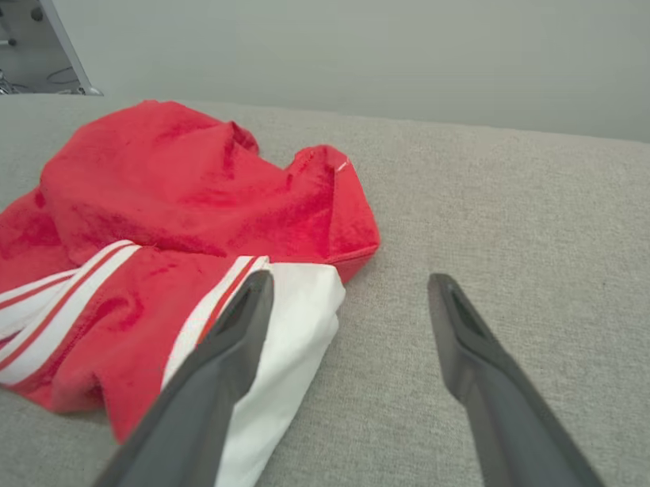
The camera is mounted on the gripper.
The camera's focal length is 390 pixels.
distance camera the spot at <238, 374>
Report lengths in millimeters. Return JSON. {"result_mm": 81}
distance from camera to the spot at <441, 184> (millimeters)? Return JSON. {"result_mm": 307}
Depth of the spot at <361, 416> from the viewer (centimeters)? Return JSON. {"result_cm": 18.4}
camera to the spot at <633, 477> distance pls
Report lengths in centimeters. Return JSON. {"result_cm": 15.9}
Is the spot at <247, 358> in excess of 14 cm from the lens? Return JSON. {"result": false}
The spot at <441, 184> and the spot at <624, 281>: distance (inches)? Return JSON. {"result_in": 5.5}
